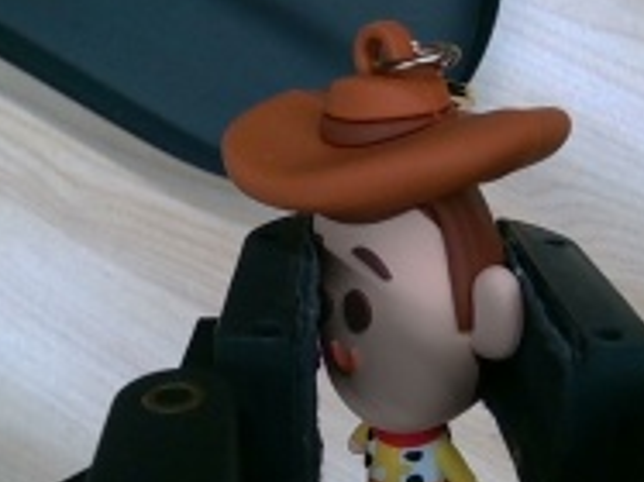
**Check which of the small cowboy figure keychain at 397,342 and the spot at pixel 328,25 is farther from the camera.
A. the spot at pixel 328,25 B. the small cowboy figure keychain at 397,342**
A.

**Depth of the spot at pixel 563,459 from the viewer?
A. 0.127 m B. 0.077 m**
B.

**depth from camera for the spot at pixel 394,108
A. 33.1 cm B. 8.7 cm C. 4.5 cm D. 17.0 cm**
B.

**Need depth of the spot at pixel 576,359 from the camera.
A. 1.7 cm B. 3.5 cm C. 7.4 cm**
C.

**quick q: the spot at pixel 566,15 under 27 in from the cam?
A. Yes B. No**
A.

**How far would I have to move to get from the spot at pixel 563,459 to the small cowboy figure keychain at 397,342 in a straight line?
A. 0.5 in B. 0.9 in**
B.

